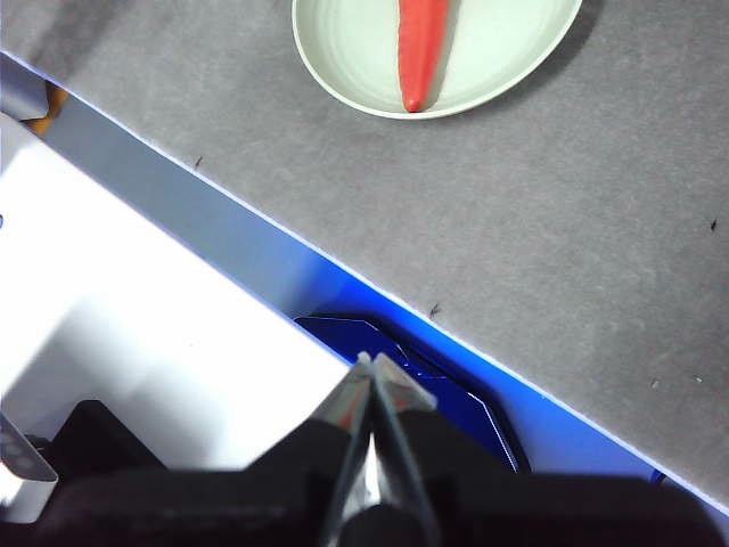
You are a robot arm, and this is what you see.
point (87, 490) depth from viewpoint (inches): 2.2
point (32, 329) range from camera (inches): 16.2
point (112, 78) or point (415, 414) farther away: point (112, 78)
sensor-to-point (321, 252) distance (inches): 14.2
